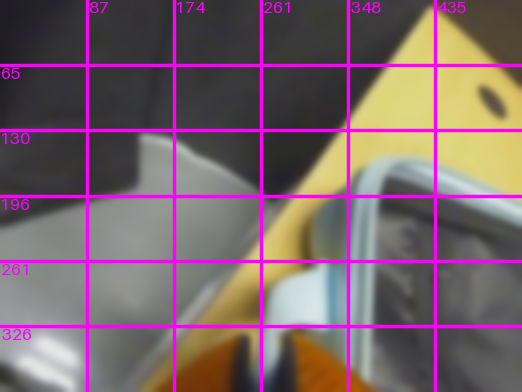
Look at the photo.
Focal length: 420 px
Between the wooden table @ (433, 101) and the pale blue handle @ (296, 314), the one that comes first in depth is the pale blue handle.
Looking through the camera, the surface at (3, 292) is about 70 cm away.
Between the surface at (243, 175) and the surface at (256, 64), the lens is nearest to the surface at (256, 64).
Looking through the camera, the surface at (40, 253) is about 77 cm away.
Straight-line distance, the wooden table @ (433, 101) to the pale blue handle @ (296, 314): 35 cm.
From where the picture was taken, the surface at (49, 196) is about 79 cm away.
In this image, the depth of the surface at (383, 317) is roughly 21 cm.
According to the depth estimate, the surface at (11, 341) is 66 cm from the camera.
